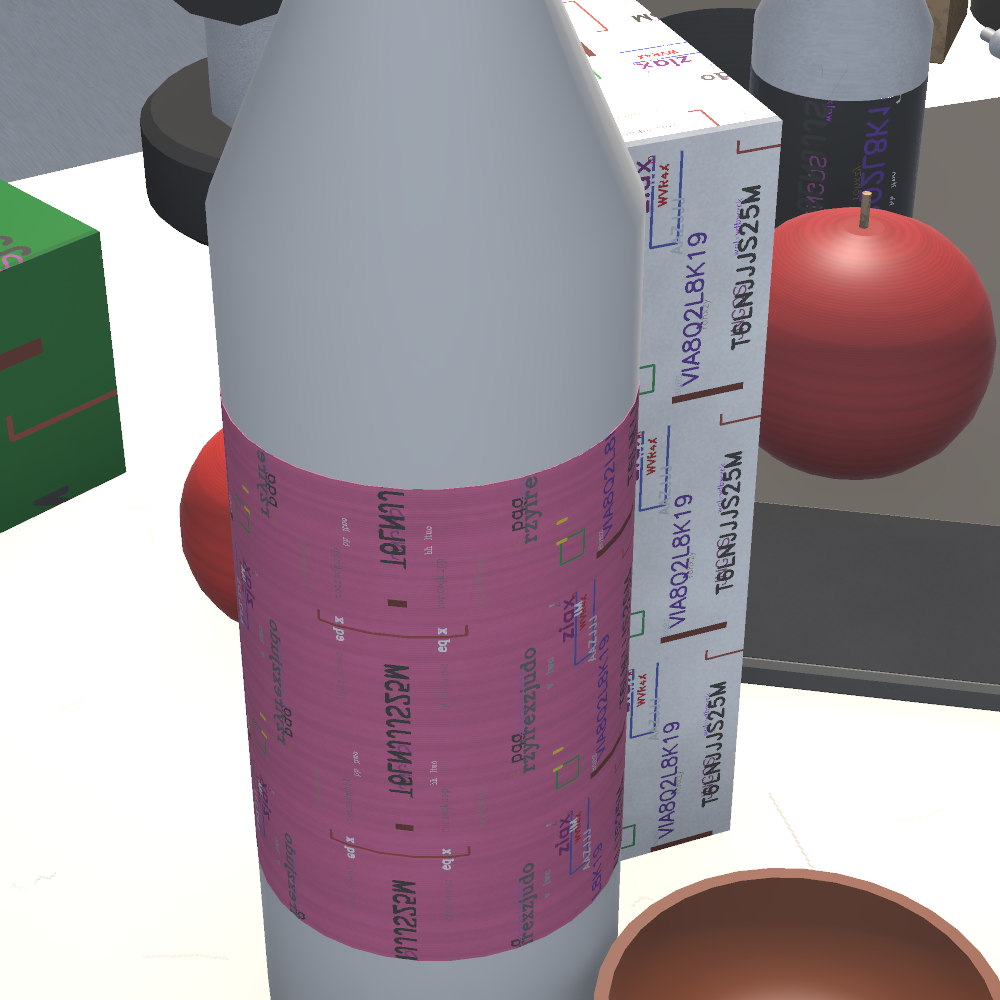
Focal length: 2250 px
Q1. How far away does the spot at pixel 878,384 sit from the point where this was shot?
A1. 60.4 cm

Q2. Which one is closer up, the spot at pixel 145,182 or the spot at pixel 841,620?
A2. the spot at pixel 841,620

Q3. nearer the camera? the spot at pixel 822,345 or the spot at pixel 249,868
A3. the spot at pixel 249,868

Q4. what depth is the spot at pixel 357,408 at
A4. 37.1 cm

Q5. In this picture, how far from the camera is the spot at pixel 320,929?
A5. 44.4 cm

